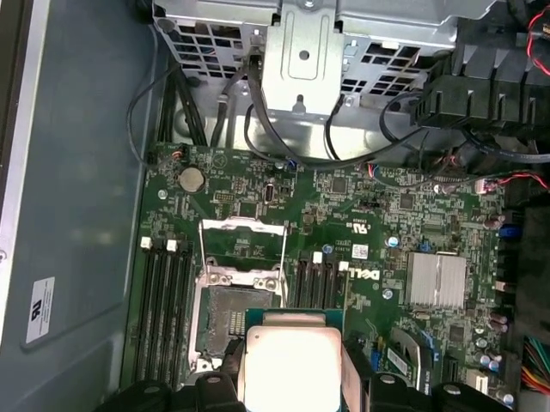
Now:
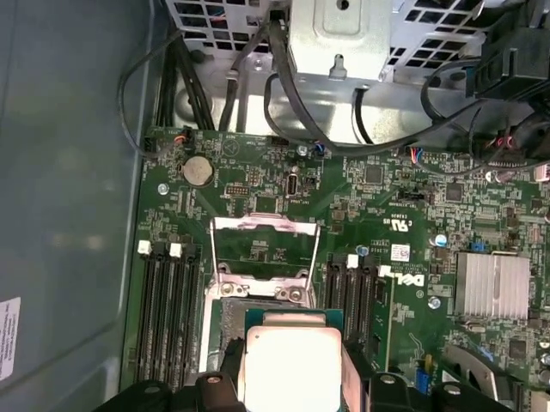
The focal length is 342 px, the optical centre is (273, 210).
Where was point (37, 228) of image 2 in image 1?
[67, 226]
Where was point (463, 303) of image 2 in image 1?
[410, 294]
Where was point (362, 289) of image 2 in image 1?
[326, 281]
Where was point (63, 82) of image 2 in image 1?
[87, 116]
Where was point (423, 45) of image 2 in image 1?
[380, 79]
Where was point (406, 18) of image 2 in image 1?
[362, 61]
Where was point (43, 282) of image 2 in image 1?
[69, 267]
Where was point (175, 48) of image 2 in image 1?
[175, 75]
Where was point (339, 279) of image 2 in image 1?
[307, 272]
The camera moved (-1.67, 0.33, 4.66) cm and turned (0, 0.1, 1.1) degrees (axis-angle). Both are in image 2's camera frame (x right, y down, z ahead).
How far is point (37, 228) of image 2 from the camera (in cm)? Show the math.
Match in image 1: (67, 226)
Lens distortion: small
Without the rotation = (67, 226) rotated by (0, -0.1, -1.1) degrees = (67, 230)
Shift in x = 67 - 37 = 30 px
Pixels from centre = 67 - 273 = -206 px
Depth = (focal length * move right - pixels from centre * move ahead) / shift = (342 * (-1.67) - (-206) * 4.66) / 30 = (-571.14 - (-959.96)) / 30 = 388.82 / 30 = 13.0 cm
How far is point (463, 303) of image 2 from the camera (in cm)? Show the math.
Match in image 1: (410, 294)
Lens distortion: small
Without the rotation = (410, 294) rotated by (0, -0.1, -1.1) degrees = (411, 291)
Shift in x = 411 - 463 = -52 px
Pixels from centre = 411 - 273 = 138 px
Depth = (focal length * move right - pixels from centre * move ahead) / shift = (342 * (-1.67) - 138 * 4.66) / (-52) = (-571.14 - 643.08) / (-52) = -1214.22 / (-52) = 23.4 cm
